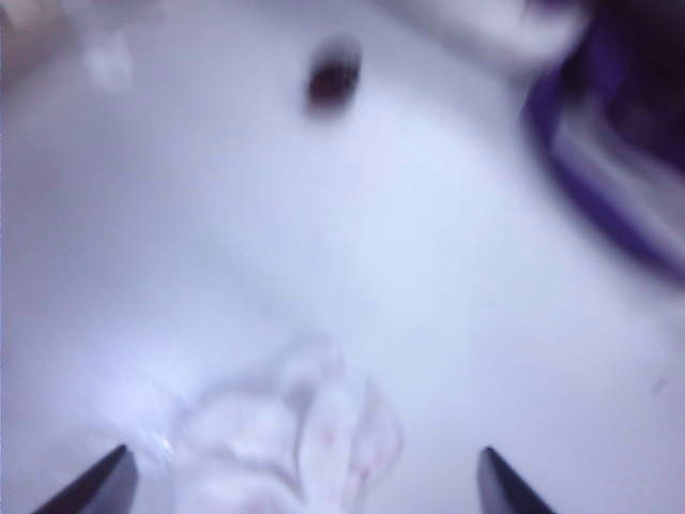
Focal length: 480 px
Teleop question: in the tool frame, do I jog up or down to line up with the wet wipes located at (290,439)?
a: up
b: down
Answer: b
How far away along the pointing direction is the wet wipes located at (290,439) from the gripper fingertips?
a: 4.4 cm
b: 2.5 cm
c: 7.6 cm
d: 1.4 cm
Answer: c
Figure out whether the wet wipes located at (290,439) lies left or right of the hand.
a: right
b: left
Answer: b
